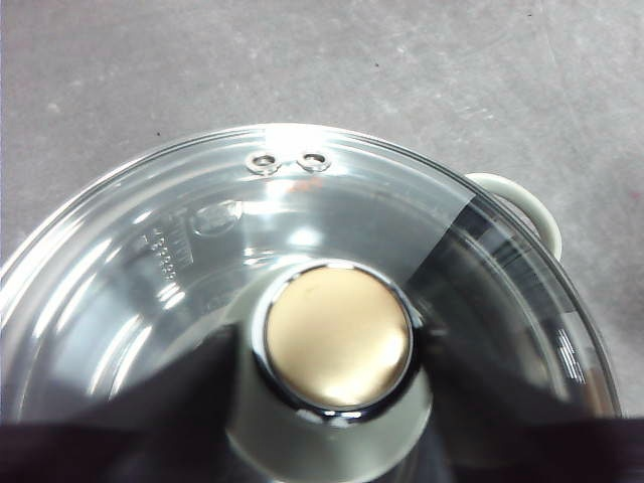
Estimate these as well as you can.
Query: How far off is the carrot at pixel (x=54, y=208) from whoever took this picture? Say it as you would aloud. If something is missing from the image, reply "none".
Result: none
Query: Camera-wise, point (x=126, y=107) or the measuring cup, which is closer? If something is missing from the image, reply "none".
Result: none
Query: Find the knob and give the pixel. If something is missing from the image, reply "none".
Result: (x=337, y=336)
